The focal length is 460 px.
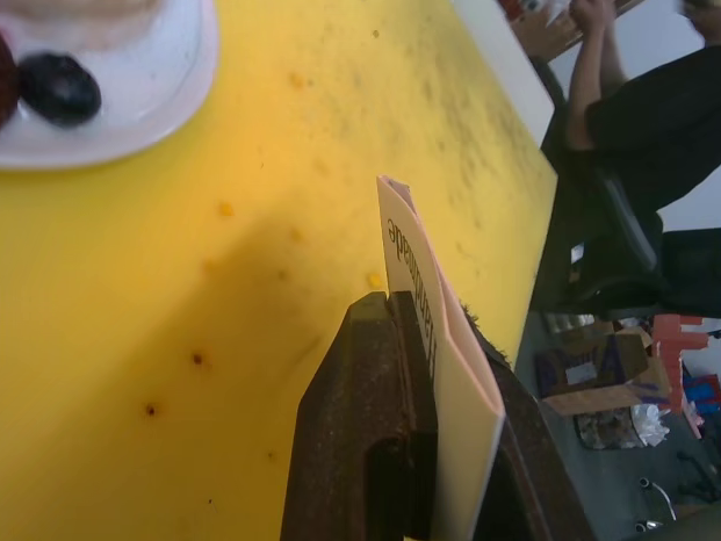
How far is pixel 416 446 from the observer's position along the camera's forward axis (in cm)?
6.0

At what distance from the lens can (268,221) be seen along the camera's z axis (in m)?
0.13

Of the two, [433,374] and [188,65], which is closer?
[433,374]

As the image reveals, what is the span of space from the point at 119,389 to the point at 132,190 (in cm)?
4.4

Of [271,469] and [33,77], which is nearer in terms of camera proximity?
[33,77]

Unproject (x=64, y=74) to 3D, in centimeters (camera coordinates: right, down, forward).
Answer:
(-5.4, -3.5, 8.3)

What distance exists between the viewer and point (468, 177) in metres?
0.24

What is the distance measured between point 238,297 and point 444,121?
171 millimetres

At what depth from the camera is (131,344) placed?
0.09 meters

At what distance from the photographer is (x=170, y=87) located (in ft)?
0.35

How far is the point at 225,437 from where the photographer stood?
98 millimetres

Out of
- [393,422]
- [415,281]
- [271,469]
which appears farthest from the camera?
[271,469]

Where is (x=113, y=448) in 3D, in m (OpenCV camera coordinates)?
(-0.044, 0.032, 0.082)

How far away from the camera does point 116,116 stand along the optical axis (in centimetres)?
9.4

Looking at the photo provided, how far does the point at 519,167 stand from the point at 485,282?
0.12 meters

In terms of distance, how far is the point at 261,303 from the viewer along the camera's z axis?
4.59 inches

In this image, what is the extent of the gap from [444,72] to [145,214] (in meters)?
0.21

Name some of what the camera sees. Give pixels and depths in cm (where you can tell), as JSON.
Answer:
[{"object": "box", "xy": [422, 285], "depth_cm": 7.7}, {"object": "seated person", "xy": [651, 96]}]
